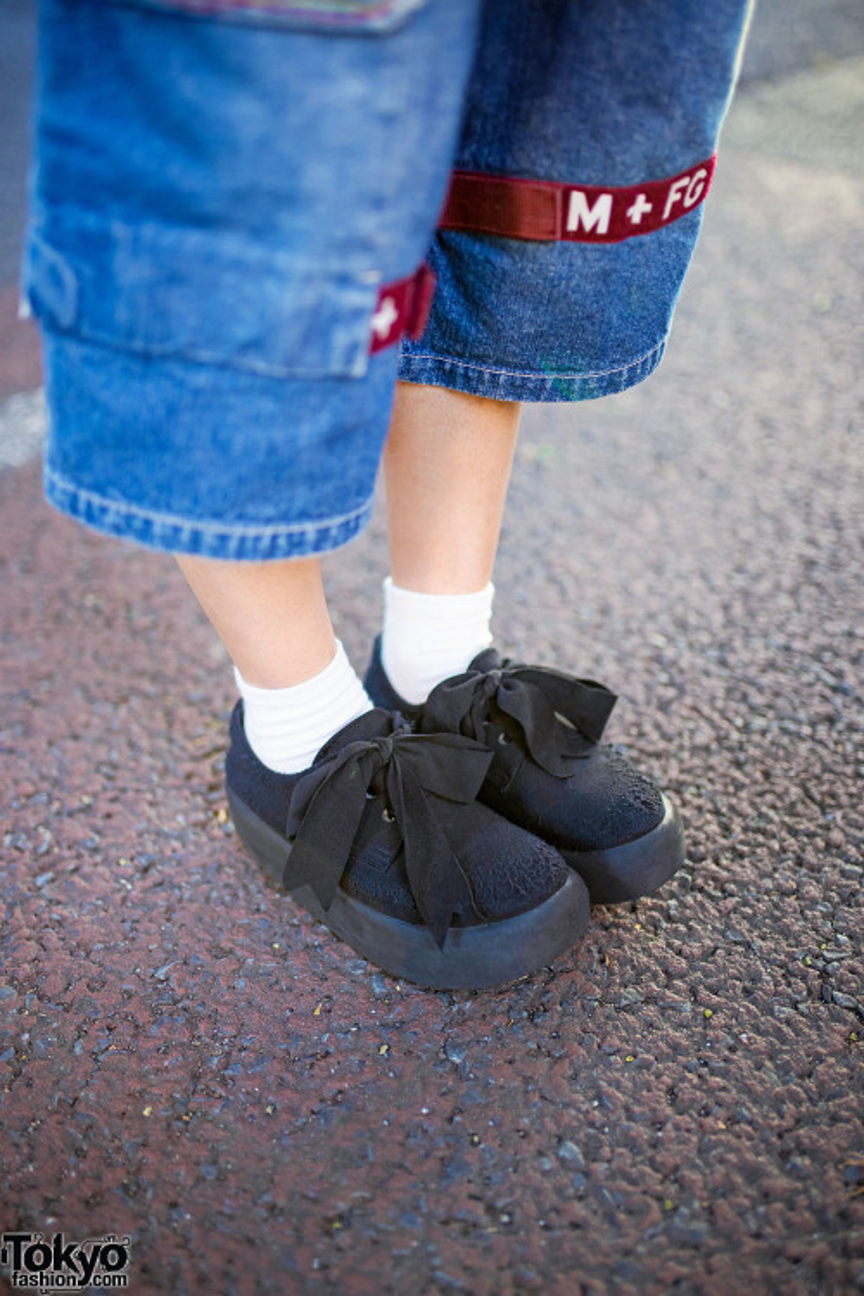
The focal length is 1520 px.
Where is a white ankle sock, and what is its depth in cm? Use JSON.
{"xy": [301, 714], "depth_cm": 87.9}
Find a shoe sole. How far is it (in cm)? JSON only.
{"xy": [415, 940], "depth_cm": 86.8}
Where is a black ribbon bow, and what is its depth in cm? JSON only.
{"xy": [408, 806], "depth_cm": 87.1}
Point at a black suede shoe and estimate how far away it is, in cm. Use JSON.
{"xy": [408, 856], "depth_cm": 86.4}
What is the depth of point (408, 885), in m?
0.873
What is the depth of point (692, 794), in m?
1.015
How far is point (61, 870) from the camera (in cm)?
96.7
